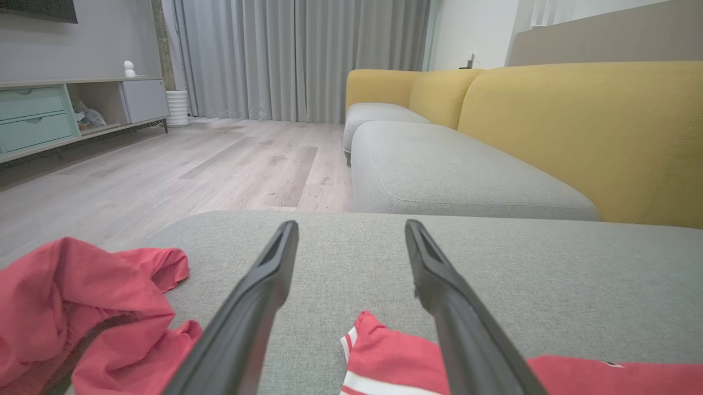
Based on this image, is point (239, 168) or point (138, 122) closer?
point (239, 168)

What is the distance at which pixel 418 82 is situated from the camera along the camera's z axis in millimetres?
2416

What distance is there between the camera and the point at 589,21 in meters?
1.05

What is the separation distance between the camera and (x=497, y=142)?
116.4 cm

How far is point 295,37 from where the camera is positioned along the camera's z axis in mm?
3192

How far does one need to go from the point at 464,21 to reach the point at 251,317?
2.82 m

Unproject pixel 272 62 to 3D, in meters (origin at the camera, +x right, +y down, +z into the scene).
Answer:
(-0.991, -1.818, 3.300)

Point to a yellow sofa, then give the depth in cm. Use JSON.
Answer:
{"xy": [576, 137], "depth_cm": 76.2}

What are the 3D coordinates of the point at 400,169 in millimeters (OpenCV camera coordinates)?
(130, -106, 726)

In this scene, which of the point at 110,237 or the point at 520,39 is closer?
the point at 110,237

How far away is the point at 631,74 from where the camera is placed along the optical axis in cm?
62.9

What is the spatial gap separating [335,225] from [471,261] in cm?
18.8

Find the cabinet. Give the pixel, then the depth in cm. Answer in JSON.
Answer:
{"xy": [144, 99], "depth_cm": 218.5}

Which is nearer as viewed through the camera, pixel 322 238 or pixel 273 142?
pixel 322 238

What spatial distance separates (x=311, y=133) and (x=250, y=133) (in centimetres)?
62.5

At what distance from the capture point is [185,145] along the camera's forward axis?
7.247 ft

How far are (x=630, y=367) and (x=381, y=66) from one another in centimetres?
372.1

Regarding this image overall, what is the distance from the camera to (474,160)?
790mm

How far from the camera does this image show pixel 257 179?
1.58 meters
